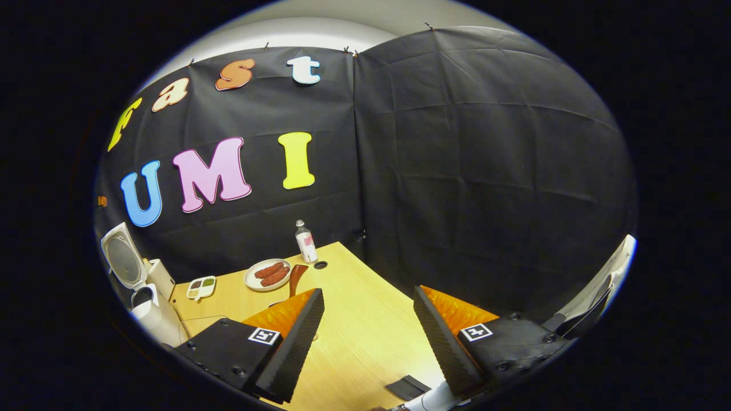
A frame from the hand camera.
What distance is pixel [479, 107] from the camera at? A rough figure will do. About 52 cm from the camera.
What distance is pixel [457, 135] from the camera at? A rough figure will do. About 63 cm from the camera.
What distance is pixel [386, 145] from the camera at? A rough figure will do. About 90 cm from the camera.
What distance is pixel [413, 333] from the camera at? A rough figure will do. About 31 cm from the camera.
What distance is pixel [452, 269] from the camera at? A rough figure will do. About 77 cm from the camera.
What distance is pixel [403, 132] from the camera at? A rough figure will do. About 81 cm from the camera.
